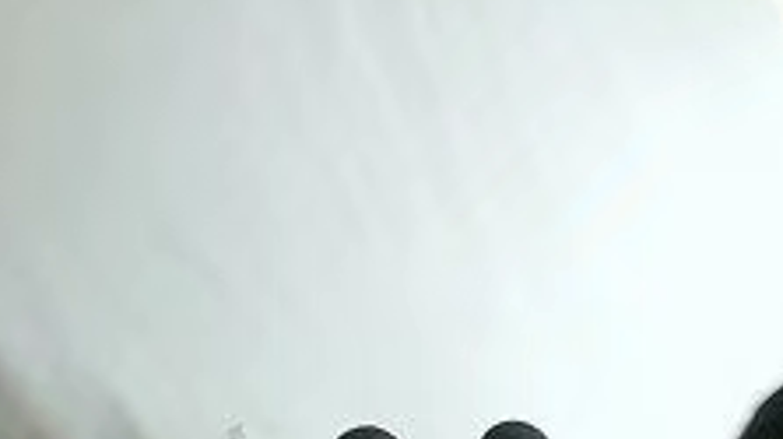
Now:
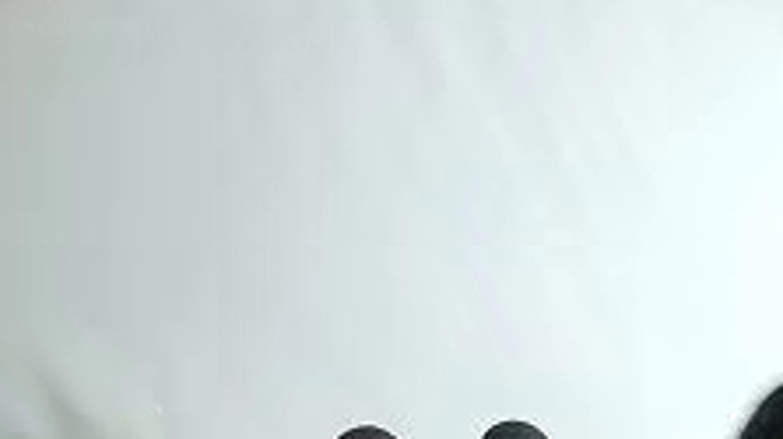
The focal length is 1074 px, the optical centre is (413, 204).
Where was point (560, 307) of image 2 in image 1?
[435, 262]
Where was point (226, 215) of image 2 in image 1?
[118, 146]
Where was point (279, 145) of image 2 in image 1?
[177, 86]
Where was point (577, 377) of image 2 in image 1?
[443, 327]
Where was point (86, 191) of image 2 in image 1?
out of view
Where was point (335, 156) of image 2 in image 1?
[231, 101]
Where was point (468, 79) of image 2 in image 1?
[371, 42]
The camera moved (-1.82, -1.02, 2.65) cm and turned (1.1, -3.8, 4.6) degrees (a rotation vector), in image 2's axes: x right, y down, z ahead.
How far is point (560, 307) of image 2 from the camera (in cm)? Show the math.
Match in image 1: (435, 262)
Lens distortion: small
Corrected for the turn = (435, 262) rotated by (-1.1, 3.8, -4.6) degrees = (512, 278)
Disparity in x = 512 - 560 = -48 px
Pixels from centre = 512 - 413 = 99 px
Depth = (focal length * move right - pixels from centre * move ahead) / disparity = (1074 * (-1.82) - 99 * 2.65) / (-48) = (-1954.68 - 262.35) / (-48) = -2217.03 / (-48) = 46.2 cm
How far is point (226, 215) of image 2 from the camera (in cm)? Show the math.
Match in image 1: (118, 146)
Lens distortion: small
Corrected for the turn = (118, 146) rotated by (-1.1, 3.8, -4.6) degrees = (191, 188)
Disparity in x = 191 - 226 = -35 px
Pixels from centre = 191 - 413 = -222 px
Depth = (focal length * move right - pixels from centre * move ahead) / disparity = (1074 * (-1.82) - (-222) * 2.65) / (-35) = (-1954.68 - (-588.3)) / (-35) = -1366.38 / (-35) = 39.0 cm
